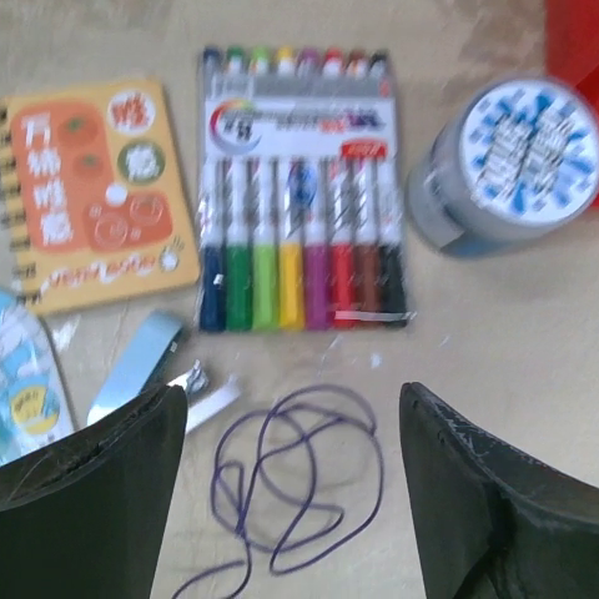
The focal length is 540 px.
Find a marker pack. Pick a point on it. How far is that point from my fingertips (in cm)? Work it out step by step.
Where the fingertips would meet: at (290, 395), depth ~ 14.8 cm
Marker pack: at (301, 200), depth ~ 25.8 cm
Ahead = object depth - fingertip depth = 25.8 - 14.8 = 11.0 cm
Right of the fingertips ~ -0.1 cm
Down from the fingertips ~ -7.5 cm
Straight-line distance = sqrt(ahead**2 + right**2 + down**2) = sqrt(11.0**2 + (-0.1)**2 + (-7.5)**2) = 13.3 cm
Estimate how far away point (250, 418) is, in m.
0.26
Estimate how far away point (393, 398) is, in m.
0.27
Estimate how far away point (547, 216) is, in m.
0.21
